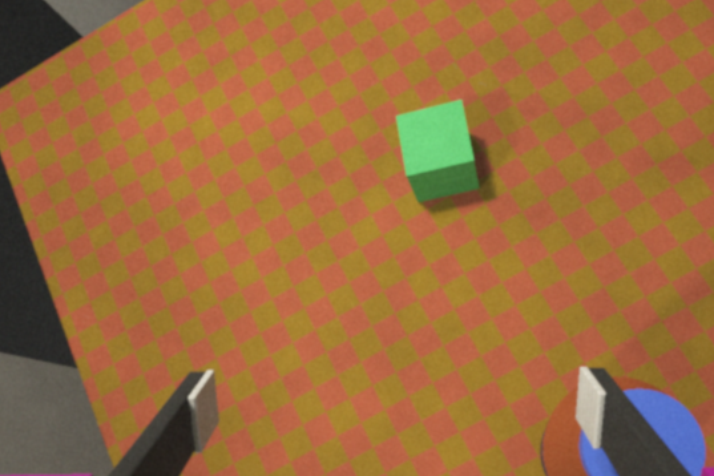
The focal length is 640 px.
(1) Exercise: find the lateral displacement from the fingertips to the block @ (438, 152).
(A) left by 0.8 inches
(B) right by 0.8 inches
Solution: (B)
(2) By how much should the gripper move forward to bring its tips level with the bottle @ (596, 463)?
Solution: 0.5 inches
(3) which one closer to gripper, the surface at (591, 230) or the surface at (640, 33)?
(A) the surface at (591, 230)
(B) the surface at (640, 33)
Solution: (A)
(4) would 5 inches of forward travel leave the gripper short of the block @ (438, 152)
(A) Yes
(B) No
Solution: (A)
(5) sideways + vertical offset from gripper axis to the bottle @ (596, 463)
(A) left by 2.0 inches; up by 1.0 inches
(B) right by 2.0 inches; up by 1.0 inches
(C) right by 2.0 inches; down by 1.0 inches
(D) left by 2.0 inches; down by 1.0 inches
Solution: (C)
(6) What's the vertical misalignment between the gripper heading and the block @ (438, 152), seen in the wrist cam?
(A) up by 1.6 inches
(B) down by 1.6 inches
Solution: (A)
